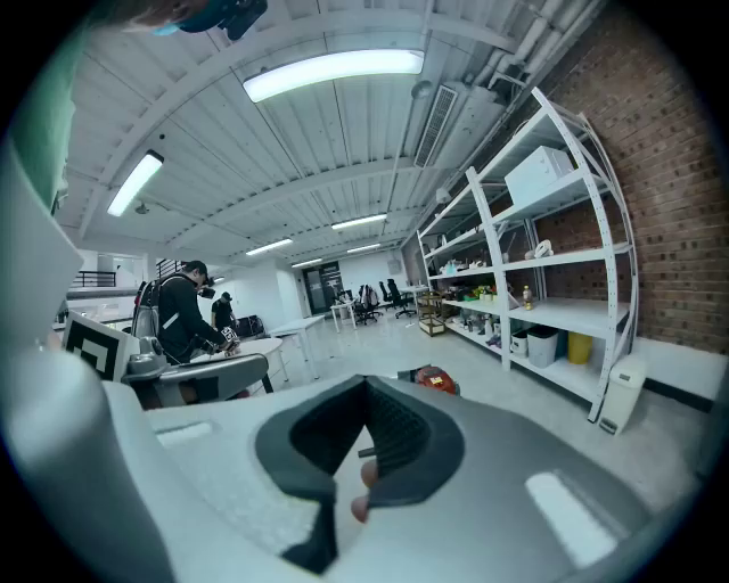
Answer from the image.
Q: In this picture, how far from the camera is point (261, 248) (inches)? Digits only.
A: 134.6
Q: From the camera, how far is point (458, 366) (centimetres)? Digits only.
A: 169.8
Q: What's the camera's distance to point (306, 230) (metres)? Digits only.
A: 4.201
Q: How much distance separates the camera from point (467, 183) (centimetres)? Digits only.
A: 219.7
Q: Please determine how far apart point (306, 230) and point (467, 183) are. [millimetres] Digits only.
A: 3723
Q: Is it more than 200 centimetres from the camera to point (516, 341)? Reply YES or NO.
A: NO
